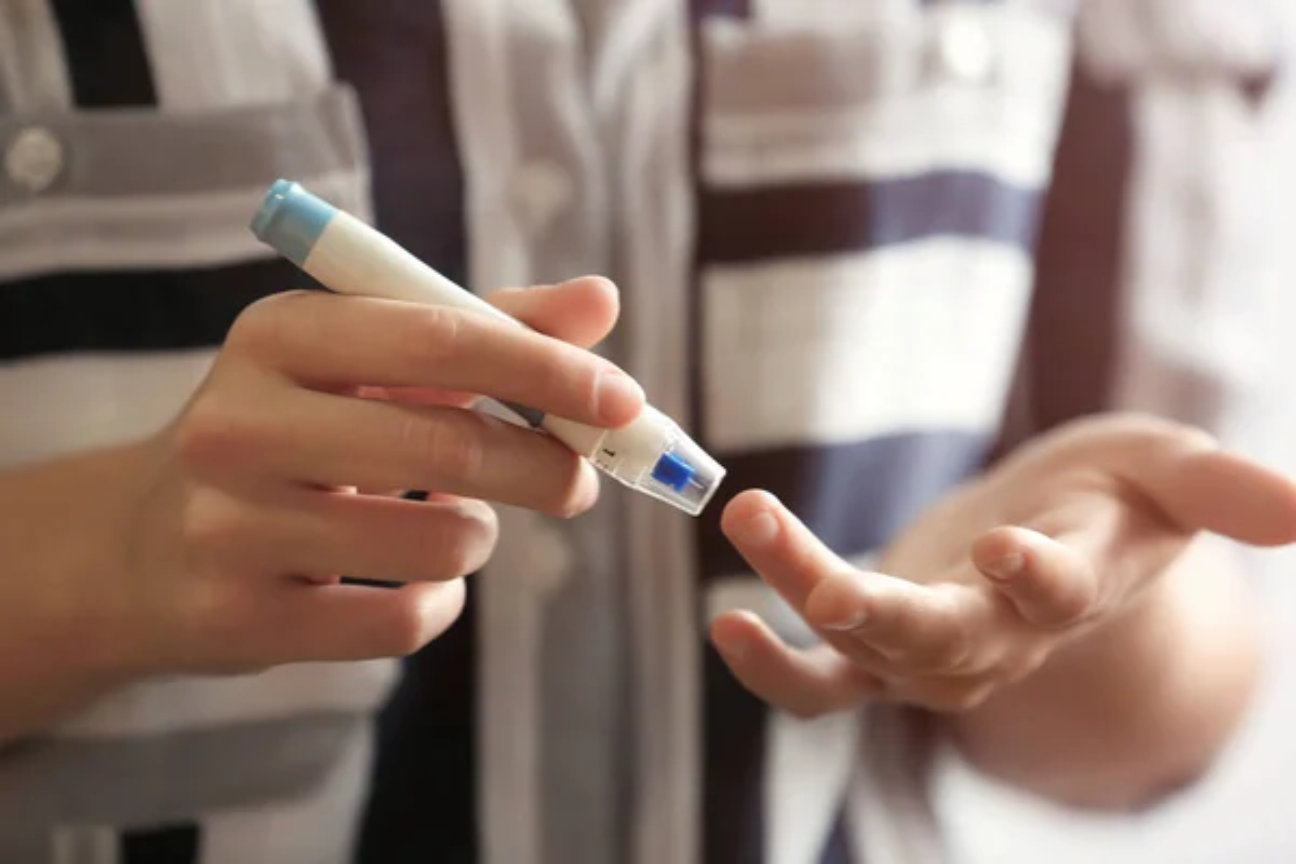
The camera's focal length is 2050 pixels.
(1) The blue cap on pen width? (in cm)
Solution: 1.6 cm.
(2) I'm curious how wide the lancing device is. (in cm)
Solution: 1.8 cm.
